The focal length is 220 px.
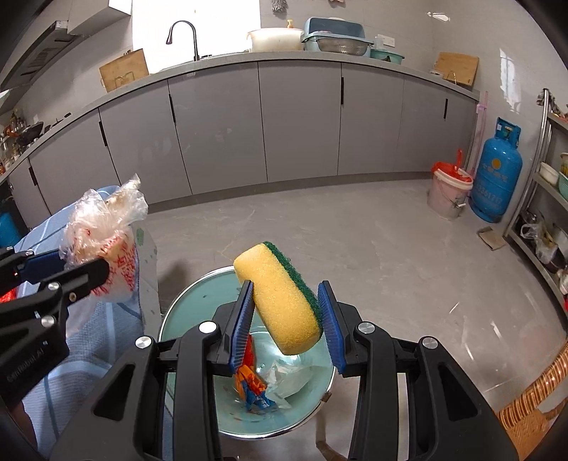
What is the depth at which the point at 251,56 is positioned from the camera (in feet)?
2.424

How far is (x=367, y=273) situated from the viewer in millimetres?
793

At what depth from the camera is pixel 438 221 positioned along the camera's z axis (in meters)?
1.003

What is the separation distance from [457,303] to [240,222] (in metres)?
1.047

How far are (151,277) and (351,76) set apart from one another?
120.2 cm

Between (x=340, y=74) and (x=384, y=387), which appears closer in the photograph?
(x=384, y=387)

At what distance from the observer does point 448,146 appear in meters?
1.197

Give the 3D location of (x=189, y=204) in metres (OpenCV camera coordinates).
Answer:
(-0.557, -0.167, 1.198)

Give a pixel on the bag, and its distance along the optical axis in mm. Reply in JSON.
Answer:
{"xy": [107, 227], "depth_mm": 112}

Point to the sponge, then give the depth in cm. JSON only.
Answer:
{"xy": [280, 298], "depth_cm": 11.3}

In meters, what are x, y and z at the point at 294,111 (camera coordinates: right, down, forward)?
(0.047, -0.599, 0.961)

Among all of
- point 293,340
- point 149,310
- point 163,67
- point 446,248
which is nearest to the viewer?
point 293,340

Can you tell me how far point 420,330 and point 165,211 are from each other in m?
1.404

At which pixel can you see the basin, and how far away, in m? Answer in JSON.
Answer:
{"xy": [199, 294], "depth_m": 0.281}

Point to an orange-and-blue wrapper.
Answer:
(254, 387)

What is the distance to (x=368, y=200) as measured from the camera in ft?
3.860

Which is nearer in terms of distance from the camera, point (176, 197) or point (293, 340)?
point (293, 340)

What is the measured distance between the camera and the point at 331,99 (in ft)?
3.088

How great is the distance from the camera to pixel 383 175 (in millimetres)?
1292

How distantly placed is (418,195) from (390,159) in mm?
297

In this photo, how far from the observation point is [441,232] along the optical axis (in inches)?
36.90
